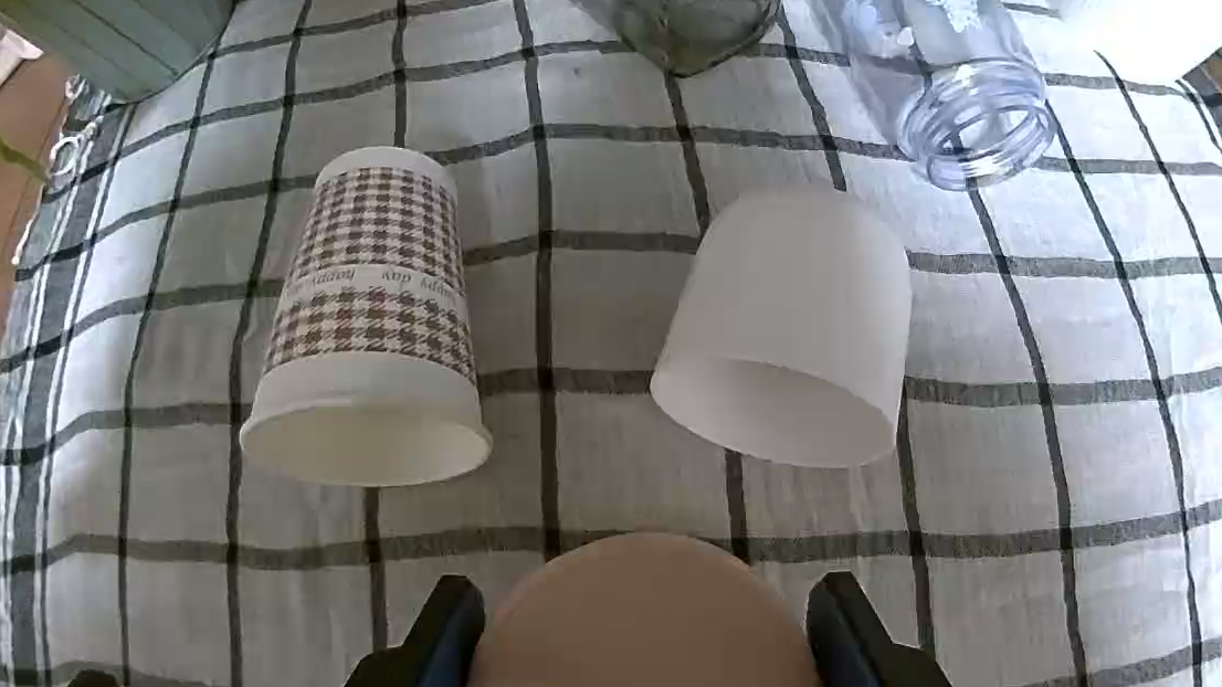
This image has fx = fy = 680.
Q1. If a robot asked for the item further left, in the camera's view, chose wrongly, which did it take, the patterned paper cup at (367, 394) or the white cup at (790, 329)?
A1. the white cup

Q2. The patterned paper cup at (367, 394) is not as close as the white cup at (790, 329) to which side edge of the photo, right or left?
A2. right

